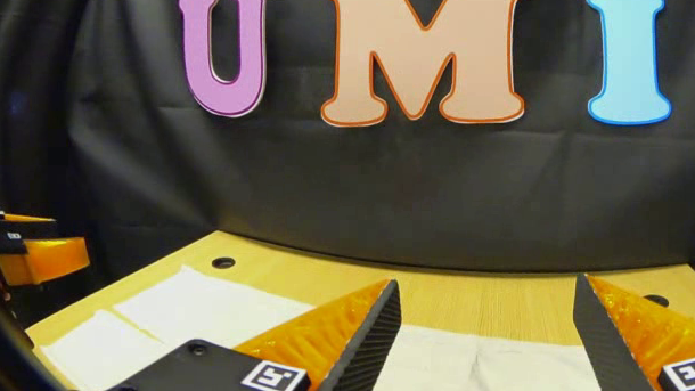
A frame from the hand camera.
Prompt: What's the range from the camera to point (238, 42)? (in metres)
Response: Close to 0.610 metres.

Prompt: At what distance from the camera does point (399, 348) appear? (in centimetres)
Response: I'd estimate 47.0 centimetres.

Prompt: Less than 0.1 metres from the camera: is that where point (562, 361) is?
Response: no

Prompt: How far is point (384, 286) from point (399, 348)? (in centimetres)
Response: The distance is about 37.1 centimetres.

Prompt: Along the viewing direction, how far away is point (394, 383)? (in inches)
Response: About 15.8 inches from the camera.

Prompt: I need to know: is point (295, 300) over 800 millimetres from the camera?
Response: no

